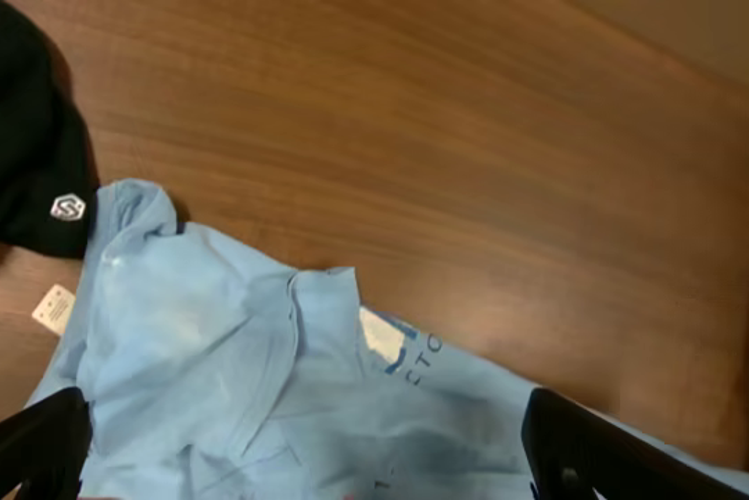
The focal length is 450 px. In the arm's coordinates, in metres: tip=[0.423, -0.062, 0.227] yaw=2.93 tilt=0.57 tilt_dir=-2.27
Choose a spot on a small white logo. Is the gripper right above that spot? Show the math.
Small white logo: pixel (67, 210)
Spot straight below the gripper: (212, 309)
Gap right in the picture ≈ -0.093 m
Gap up in the picture ≈ 0.065 m
Picture right, in the arm's axes = (cos(yaw), sin(yaw)) = (cos(2.93), sin(2.93)) = (-0.978, 0.210)
Picture up, in the arm's axes = (-sin(yaw), cos(yaw)) = (-0.210, -0.978)
Move = gap right * picture right + gap up * picture up = -0.093 * (-0.978, 0.210) + 0.065 * (-0.210, -0.978) = (0.077, -0.083) m
Goal = tip + move = (0.423, -0.062) + (0.077, -0.083) = (0.500, -0.145) m
Distance to move = sqrt(0.077^2 + (-0.083)^2) = 0.113 m
Lined up (within 0.02 m)? 0.113 >= 0.02, so no
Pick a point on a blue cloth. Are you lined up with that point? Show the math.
Blue cloth: pixel (264, 397)
Spot straight below the gripper: (212, 309)
Gap right in the picture ≈ 0.037 m
Gap up in the picture ≈ -0.064 m
Picture right, in the arm's axes = (cos(yaw), sin(yaw)) = (cos(2.93), sin(2.93)) = (-0.978, 0.210)
Picture up, in the arm's axes = (-sin(yaw), cos(yaw)) = (-0.210, -0.978)
Move = gap right * picture right + gap up * picture up = 0.037 * (-0.978, 0.210) + (-0.064) * (-0.210, -0.978) = (-0.023, 0.070) m
Goal = tip + move = (0.423, -0.062) + (-0.023, 0.070) = (0.400, 0.008) m
Distance to move = sqrt((-0.023)^2 + 0.070^2) = 0.074 m
Lined up (within 0.02 m)? 0.074 >= 0.02, so no
